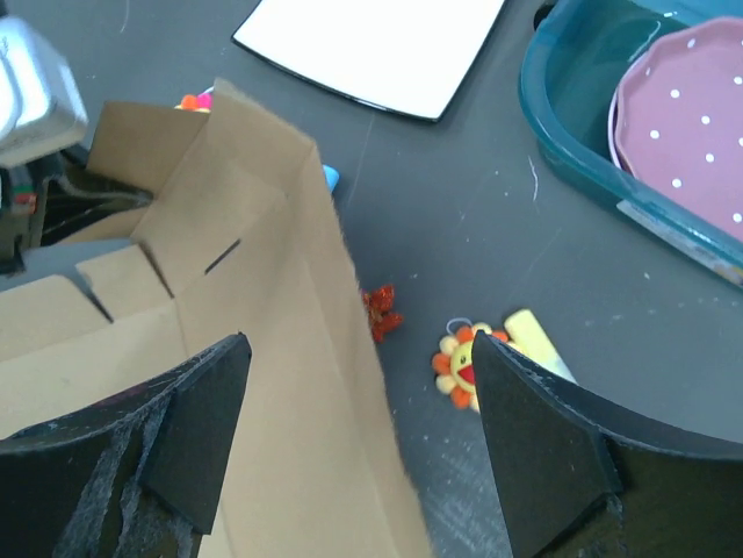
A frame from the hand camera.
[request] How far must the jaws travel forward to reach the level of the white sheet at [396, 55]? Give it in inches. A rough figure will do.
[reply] Along the gripper's pointing direction, the white sheet at [396, 55] lies ahead of the fingertips by 13 inches.
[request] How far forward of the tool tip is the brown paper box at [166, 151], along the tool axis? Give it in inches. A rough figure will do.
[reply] Along the gripper's pointing direction, the brown paper box at [166, 151] lies ahead of the fingertips by 7 inches.
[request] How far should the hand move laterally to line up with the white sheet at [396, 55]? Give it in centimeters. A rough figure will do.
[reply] The left/right displacement of the white sheet at [396, 55] relative to the tool tip is 3 centimeters right.
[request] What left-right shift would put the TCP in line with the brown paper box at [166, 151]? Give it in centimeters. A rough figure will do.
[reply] The lateral offset of the brown paper box at [166, 151] from the gripper fingertips is 13 centimeters left.
